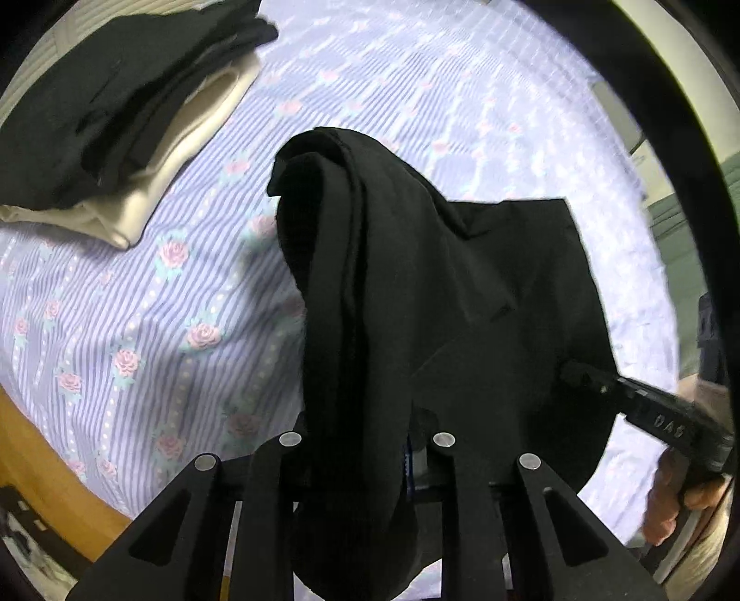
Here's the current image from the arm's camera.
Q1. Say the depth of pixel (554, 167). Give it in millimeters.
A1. 463

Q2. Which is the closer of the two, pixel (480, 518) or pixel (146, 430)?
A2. pixel (480, 518)

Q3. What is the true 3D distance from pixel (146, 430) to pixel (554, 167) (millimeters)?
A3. 785

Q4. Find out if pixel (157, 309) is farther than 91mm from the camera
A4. Yes.

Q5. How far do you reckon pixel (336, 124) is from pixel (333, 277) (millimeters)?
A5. 297

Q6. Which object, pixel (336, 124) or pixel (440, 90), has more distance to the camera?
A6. pixel (440, 90)

